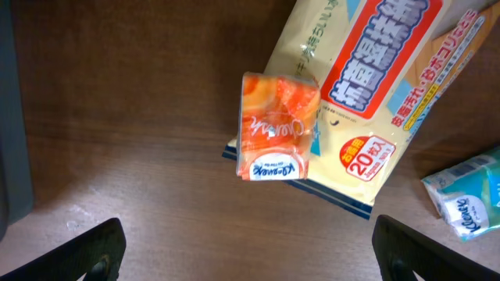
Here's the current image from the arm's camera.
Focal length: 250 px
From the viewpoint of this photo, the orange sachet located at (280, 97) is 16.9cm away.
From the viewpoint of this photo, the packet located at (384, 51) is 17.0cm away.
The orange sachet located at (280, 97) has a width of 5.3cm.
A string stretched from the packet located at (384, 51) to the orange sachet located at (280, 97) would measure 7.8cm.
